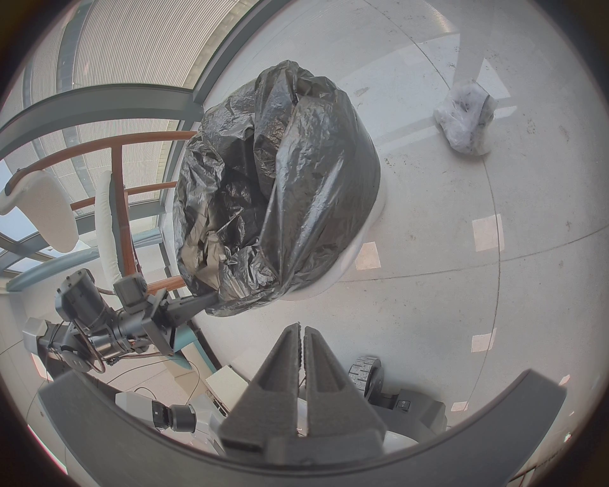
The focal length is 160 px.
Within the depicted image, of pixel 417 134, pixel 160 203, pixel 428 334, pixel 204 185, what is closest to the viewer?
pixel 204 185

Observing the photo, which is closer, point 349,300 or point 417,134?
point 417,134

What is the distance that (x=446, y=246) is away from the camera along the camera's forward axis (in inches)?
9.96

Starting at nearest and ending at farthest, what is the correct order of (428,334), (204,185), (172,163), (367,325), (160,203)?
(204,185)
(428,334)
(367,325)
(172,163)
(160,203)

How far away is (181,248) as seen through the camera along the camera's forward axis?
170 mm

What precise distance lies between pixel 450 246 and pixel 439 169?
0.14 m

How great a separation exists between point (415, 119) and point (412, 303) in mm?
379

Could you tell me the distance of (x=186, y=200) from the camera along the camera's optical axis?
0.16 m

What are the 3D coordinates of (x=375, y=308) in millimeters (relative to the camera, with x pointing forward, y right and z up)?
(376, 179, -166)

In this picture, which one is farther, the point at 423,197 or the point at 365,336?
the point at 365,336

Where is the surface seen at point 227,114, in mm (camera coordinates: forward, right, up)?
(114, -68, 114)

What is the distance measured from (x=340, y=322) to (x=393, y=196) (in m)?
0.37

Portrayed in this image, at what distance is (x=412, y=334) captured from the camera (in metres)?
0.33

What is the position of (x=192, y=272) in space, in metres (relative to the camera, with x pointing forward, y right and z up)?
(0.177, -0.139, -0.036)

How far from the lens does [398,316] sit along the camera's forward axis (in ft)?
1.12

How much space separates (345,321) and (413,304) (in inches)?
7.81

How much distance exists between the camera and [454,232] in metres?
0.24

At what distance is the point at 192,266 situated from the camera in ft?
0.58

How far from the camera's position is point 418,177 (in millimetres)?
252

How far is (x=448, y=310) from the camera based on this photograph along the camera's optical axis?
268mm

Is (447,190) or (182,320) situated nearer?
(182,320)

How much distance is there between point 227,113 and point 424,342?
0.56 metres

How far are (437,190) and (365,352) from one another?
1.544ft
